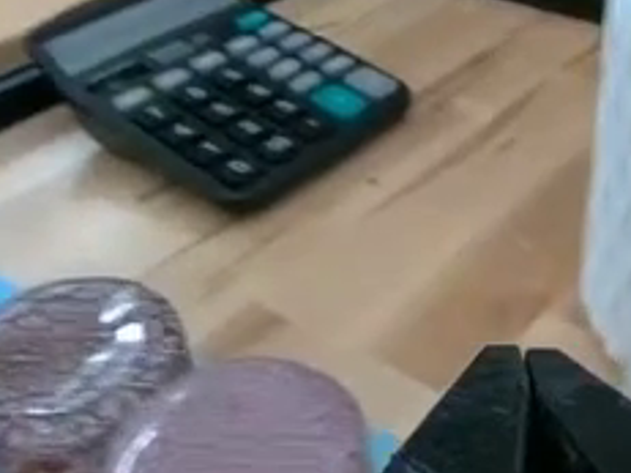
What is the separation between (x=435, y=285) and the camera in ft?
1.043

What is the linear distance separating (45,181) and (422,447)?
34.6 cm

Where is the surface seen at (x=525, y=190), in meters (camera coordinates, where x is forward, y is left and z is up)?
(0.360, -0.088, 0.019)

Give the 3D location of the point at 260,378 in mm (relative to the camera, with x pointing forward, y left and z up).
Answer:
(225, 13, -36)

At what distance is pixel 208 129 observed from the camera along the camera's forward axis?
14.94 inches

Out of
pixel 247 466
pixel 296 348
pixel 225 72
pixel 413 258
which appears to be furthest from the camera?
pixel 225 72

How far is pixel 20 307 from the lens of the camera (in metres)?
0.256

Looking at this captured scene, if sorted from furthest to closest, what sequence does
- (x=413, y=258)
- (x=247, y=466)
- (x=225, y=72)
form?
(x=225, y=72)
(x=413, y=258)
(x=247, y=466)

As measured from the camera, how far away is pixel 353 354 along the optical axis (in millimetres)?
295

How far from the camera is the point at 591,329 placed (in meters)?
0.292

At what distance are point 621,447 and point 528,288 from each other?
24.5 centimetres

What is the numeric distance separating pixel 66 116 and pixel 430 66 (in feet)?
0.597

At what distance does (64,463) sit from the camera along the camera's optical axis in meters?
0.224

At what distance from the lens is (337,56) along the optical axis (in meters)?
0.424

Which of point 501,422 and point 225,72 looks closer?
point 501,422

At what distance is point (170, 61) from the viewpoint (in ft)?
1.373

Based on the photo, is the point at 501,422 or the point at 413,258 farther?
the point at 413,258

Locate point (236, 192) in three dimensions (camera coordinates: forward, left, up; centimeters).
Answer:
(35.6, 3.0, 1.7)

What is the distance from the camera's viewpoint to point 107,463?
210 mm

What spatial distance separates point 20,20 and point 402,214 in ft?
0.964

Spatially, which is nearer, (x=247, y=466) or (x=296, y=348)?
(x=247, y=466)

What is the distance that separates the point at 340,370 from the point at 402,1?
0.303 metres

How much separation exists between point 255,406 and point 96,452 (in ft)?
0.133
